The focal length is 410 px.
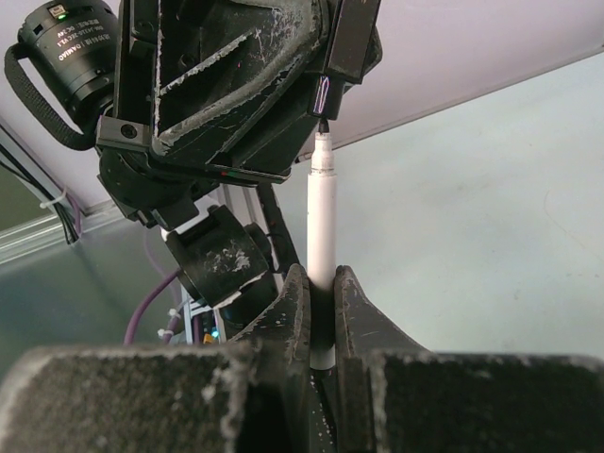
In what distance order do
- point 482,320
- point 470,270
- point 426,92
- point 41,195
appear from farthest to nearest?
1. point 426,92
2. point 41,195
3. point 470,270
4. point 482,320

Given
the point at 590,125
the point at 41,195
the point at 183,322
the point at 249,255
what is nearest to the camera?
the point at 249,255

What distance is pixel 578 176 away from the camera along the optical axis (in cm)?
49.9

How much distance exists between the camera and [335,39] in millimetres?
103

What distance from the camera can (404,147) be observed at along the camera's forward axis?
617 mm

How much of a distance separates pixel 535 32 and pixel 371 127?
0.329 m

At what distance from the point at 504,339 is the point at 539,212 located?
178mm

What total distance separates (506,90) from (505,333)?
0.440 metres

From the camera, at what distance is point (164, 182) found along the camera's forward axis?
238 mm

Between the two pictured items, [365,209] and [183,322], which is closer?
[183,322]

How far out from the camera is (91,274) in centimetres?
60.0

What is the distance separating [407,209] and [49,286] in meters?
0.519

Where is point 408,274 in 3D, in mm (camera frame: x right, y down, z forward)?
(124, 56, 468)

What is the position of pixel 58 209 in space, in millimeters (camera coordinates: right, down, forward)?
(-378, -26, 652)

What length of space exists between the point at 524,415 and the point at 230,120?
0.122m

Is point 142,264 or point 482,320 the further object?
point 142,264

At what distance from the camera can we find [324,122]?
11.9cm

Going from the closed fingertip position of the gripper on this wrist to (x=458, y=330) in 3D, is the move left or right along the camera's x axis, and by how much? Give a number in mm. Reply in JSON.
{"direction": "right", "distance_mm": 153}

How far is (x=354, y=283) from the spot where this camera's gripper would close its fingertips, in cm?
2.8

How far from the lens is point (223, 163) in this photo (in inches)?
6.45

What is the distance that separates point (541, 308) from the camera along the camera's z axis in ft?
1.315

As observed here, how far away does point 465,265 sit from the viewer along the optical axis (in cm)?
45.6

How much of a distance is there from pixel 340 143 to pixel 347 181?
118 millimetres

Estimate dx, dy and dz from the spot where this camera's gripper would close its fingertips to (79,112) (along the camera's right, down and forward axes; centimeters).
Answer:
(-13.3, -8.2, 8.6)

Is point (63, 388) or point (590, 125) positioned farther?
point (590, 125)

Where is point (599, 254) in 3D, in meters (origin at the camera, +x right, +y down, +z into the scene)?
(0.327, 0.031, 0.423)

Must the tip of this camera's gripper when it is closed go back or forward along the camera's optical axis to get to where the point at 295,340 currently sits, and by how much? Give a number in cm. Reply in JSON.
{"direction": "back", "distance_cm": 6.5}
